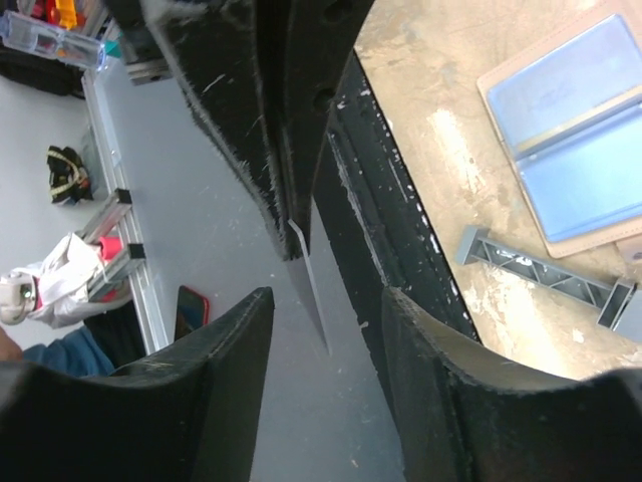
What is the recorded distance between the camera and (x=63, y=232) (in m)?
2.209

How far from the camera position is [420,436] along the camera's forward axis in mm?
87

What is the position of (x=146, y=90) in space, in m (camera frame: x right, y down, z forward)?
(-0.309, -0.265, 0.664)

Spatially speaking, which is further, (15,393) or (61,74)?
(61,74)

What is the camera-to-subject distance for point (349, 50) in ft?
0.354

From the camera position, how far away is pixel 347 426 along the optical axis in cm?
42.7

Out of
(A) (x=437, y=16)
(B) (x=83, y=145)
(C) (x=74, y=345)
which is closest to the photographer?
(A) (x=437, y=16)

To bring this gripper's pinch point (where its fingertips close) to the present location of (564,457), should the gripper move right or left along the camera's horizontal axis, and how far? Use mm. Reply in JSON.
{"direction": "right", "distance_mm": 26}

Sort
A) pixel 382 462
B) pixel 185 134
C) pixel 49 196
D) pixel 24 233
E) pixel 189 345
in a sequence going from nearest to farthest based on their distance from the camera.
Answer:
pixel 189 345 < pixel 382 462 < pixel 185 134 < pixel 24 233 < pixel 49 196

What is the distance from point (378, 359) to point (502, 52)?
0.297 m

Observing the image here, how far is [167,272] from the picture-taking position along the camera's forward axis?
0.653 m

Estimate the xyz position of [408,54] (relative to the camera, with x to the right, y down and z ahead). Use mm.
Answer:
(75, -180, 367)

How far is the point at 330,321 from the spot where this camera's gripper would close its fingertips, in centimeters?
29.1

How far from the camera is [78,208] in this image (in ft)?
7.568

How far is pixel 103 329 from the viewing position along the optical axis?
3.257 ft

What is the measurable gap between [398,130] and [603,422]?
36.9 centimetres

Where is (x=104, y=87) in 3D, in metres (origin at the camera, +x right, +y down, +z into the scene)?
(-0.440, -0.312, 0.765)

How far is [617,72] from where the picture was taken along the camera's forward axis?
0.264 metres

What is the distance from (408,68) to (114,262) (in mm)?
621

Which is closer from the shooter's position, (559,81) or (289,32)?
(289,32)

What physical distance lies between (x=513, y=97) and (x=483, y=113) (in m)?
0.027

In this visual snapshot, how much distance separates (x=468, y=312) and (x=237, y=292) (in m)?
0.313

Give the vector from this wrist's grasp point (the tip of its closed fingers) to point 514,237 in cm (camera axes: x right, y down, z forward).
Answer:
(15.1, -2.6, 16.8)

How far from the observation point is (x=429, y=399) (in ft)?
0.260

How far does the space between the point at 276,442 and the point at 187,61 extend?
0.504 metres

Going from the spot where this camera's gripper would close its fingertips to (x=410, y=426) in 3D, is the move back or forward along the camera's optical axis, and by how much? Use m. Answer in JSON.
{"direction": "back", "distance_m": 0.052}

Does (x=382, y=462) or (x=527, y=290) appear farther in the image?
(x=382, y=462)
